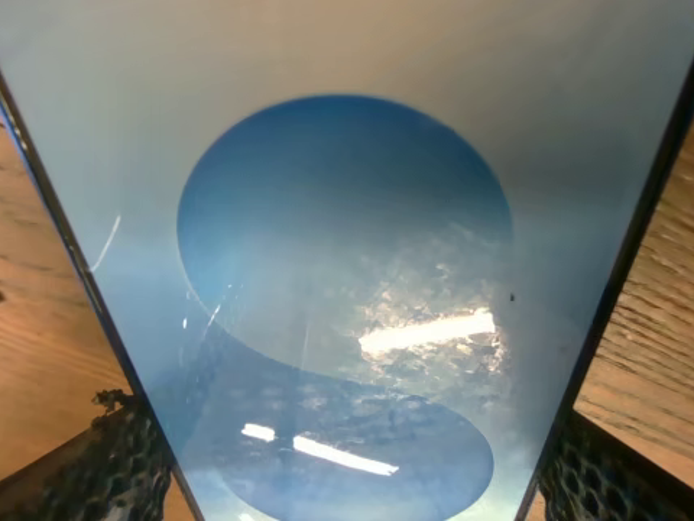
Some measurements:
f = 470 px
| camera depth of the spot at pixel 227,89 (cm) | 5.7 |
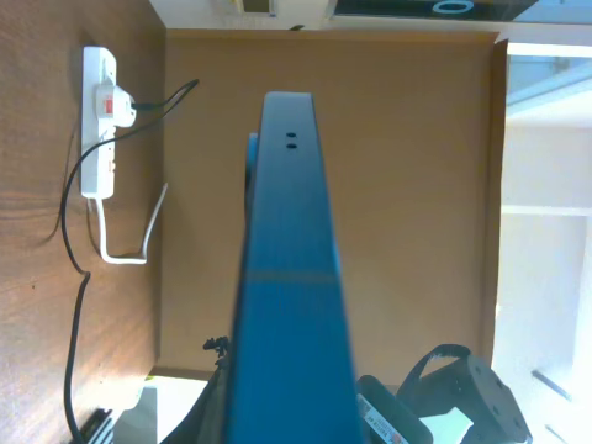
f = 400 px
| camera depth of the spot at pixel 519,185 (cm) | 203.2 |
